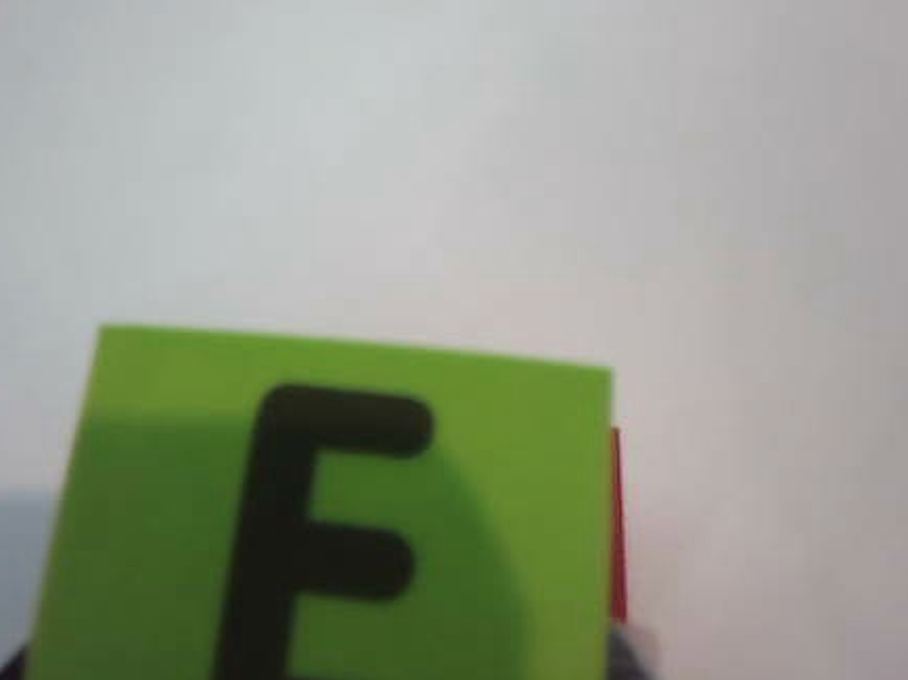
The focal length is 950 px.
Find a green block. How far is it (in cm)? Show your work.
Location: (329, 549)
Edges: (57, 531), (607, 531)
Span in the image = 607 - 57 = 550 px
Physical span ≈ 4.9 cm
Distance from the camera = focal length × physical span / span in the image = 950 × 4.9 / 550 = 8.5 cm
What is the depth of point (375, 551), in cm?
8.3
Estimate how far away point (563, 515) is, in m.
0.09
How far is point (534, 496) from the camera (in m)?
0.09
